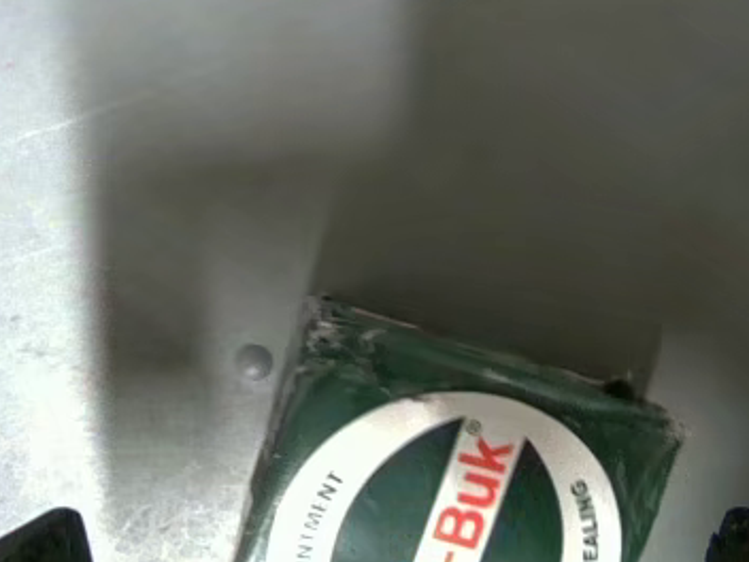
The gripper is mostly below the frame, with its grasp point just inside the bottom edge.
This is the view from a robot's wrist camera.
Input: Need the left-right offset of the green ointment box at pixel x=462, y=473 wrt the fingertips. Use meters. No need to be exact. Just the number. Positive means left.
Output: -0.01
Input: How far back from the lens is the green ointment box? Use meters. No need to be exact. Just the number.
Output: 0.11
